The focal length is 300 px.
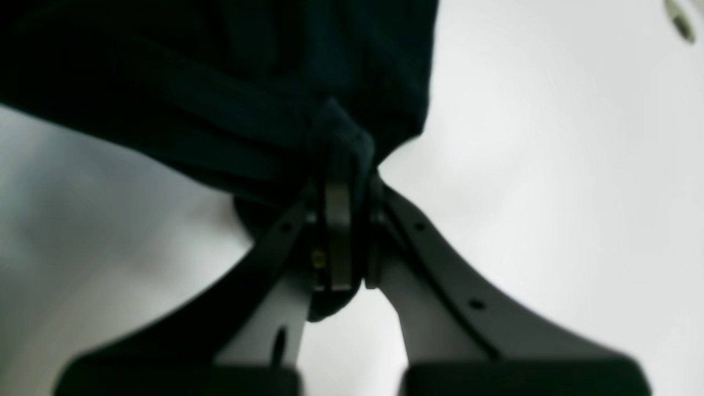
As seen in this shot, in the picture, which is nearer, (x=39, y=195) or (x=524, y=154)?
(x=39, y=195)

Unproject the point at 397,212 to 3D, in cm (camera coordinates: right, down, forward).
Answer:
(1.3, 0.4, 9.0)

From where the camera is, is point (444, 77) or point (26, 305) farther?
point (444, 77)

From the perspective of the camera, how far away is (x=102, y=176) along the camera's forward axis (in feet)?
0.575

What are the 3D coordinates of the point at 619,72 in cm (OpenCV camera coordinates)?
(23.4, -11.0, 26.1)

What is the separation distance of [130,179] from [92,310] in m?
0.077

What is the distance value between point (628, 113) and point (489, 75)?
0.447ft

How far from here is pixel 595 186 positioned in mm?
240

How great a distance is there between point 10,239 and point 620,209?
1.361 ft

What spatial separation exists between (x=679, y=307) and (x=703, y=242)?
0.209 feet

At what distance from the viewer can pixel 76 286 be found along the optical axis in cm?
16.8

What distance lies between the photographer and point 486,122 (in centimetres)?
22.7

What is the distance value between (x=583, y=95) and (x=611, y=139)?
4.4cm

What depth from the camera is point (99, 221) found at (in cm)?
17.3

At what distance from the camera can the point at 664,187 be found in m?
0.255

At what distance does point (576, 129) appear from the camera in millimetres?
243

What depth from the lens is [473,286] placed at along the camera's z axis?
0.063 meters

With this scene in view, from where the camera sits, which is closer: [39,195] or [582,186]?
[39,195]

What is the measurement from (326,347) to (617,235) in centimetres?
24.3

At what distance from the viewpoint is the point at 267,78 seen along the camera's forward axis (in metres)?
0.179

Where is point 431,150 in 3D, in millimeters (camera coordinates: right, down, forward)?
(56, -34, 216)
